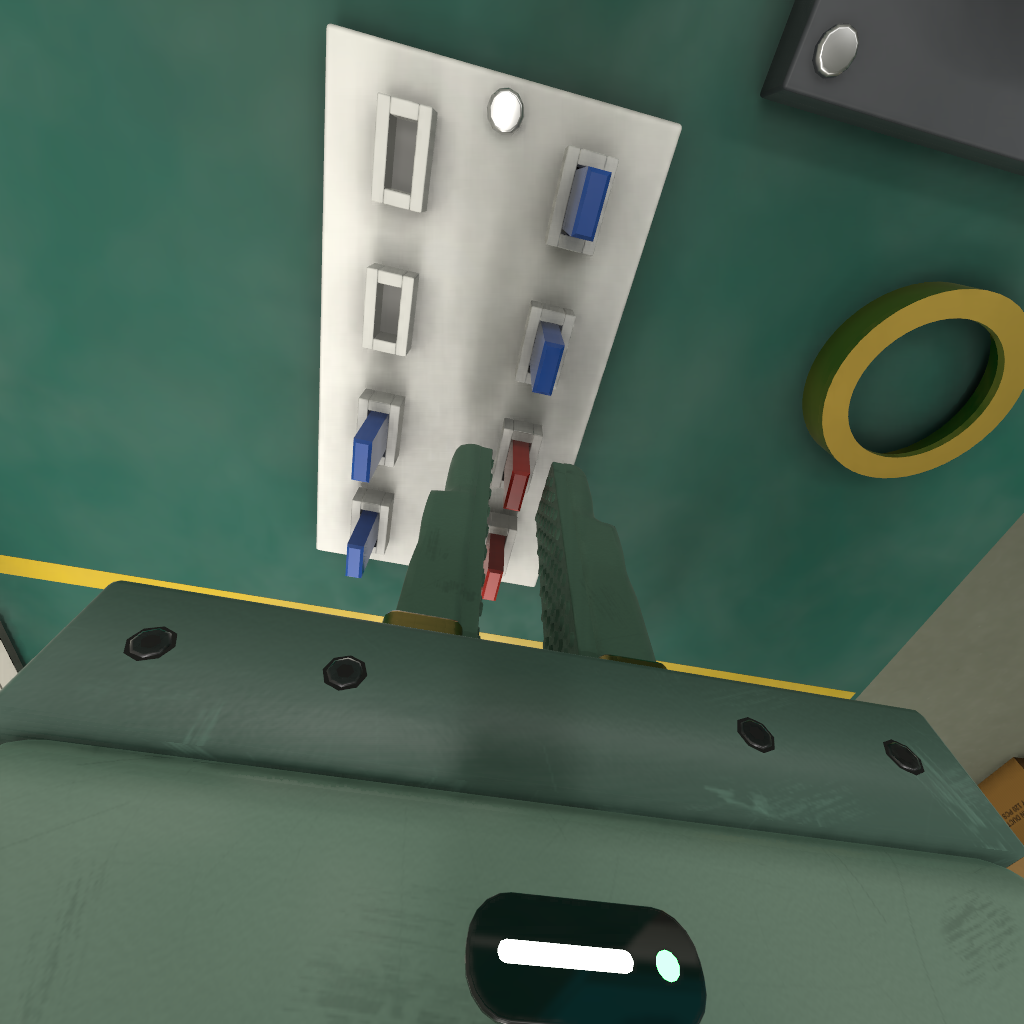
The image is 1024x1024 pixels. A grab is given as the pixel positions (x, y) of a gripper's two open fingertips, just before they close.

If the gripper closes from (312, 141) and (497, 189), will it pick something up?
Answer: Yes

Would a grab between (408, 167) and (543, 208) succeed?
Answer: No

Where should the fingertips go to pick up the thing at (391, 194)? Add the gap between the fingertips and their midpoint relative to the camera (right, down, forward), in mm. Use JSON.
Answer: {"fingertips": [[334, 137], [478, 175]], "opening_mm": 36, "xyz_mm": [-26, -87, 125]}

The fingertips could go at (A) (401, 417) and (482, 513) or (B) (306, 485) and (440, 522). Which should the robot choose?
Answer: B

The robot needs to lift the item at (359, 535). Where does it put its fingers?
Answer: [[320, 512], [422, 529]]

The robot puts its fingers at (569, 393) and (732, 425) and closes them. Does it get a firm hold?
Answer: No

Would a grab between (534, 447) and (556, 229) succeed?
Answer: No

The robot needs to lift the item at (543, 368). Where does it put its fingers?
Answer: [[483, 333], [605, 361]]

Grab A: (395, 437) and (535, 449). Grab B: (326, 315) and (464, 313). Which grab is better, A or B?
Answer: B

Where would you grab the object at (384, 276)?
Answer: [[330, 291], [456, 322]]

